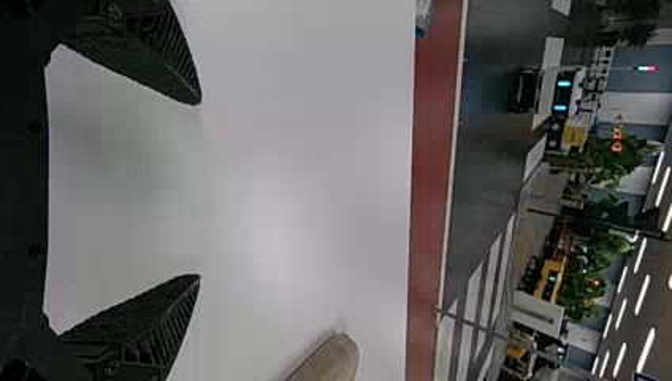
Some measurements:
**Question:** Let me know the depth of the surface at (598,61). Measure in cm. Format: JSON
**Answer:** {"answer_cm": 1116.8}

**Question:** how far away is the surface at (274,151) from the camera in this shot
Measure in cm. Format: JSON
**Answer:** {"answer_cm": 28.5}

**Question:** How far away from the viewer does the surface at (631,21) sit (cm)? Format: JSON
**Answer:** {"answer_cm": 1063.7}

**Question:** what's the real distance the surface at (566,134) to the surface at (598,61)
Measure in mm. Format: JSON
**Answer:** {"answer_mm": 6328}

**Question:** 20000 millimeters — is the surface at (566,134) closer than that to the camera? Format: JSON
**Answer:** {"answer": true}

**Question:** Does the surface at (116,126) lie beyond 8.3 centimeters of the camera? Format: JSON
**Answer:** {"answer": true}

